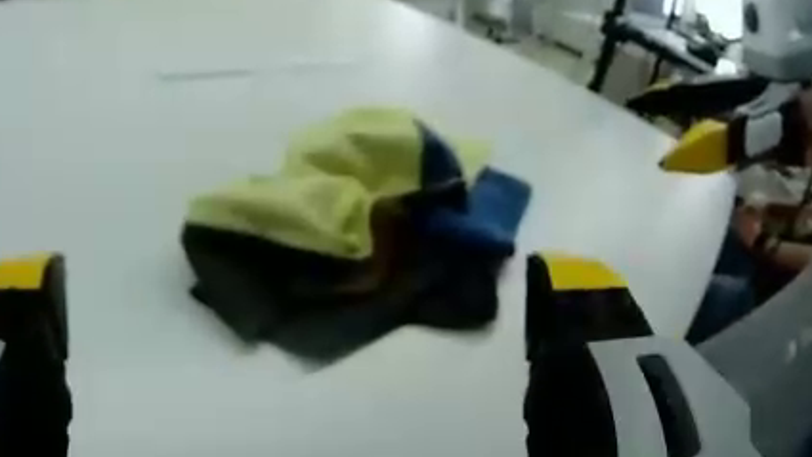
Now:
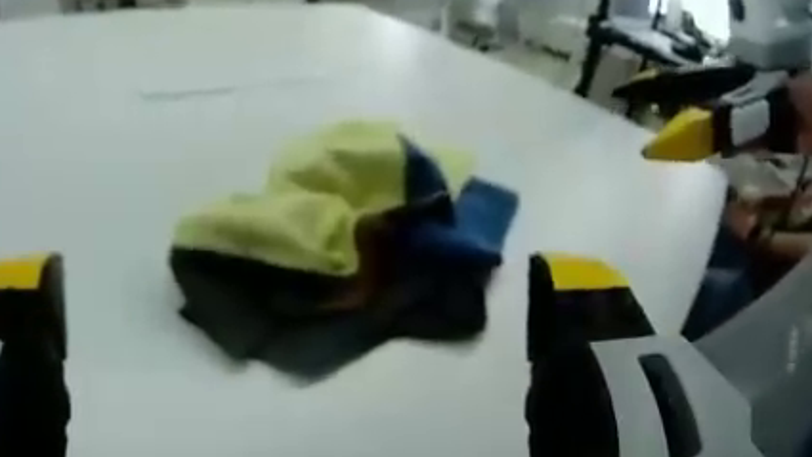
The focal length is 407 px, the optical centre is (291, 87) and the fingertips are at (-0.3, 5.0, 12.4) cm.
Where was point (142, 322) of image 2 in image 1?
[152, 301]
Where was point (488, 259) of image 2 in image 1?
[501, 247]
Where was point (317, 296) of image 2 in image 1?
[331, 279]
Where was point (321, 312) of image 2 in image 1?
[335, 295]
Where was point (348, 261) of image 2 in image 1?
[363, 244]
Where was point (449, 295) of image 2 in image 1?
[463, 282]
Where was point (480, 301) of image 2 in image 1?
[492, 290]
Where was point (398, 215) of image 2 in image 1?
[413, 199]
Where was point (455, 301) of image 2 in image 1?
[469, 288]
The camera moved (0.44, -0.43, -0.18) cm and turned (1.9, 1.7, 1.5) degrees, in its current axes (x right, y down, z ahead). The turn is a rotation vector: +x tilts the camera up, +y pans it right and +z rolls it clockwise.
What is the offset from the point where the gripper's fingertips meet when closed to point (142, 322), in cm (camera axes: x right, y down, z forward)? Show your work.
Match in image 1: (152, 301)
Lens distortion: too large to triangulate
Depth: about 20.0 cm
Right of the camera: about -8.9 cm
Down from the camera: about 13.9 cm
From the fingertips = (right, down, depth) - fingertips = (-8.9, 13.9, 20.0) - (-0.3, 5.0, 12.4) = (-8.6, 8.9, 7.6) cm
Is that point where the fingertips would close? no
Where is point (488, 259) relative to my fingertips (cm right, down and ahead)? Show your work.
Match in image 1: (501, 247)
Lens distortion: too large to triangulate
Depth: about 23.0 cm
Right of the camera: about 13.1 cm
Down from the camera: about 11.4 cm
From the fingertips = (right, down, depth) - fingertips = (13.1, 11.4, 23.0) - (-0.3, 5.0, 12.4) = (13.4, 6.4, 10.6) cm
Is that point where the fingertips would close? no
